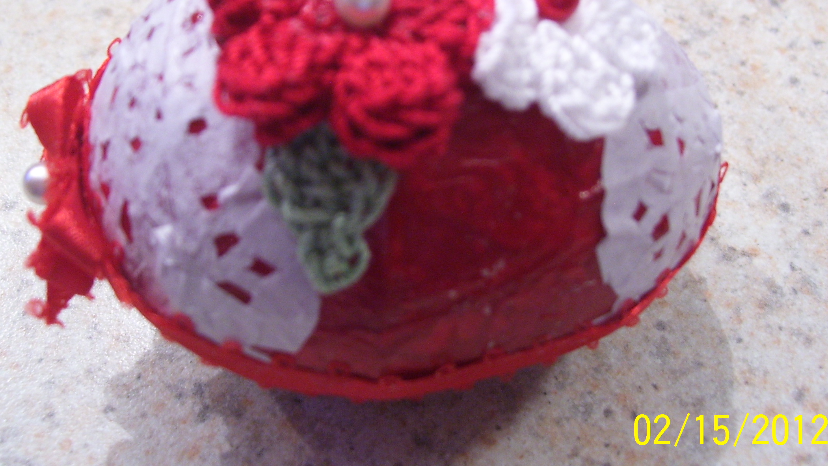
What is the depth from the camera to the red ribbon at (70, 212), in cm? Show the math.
Opposite edges: (50, 84), (57, 323)
Actual size parallel to the image plane ≈ 3.4 cm
Size in the image = √((57 - 50)² + (323 - 84)²) = 239 px
Focal length ≈ 1090 px
Distance = focal length × actual size / size in the image = 1090 × 3.4 / 239 = 15.5 cm
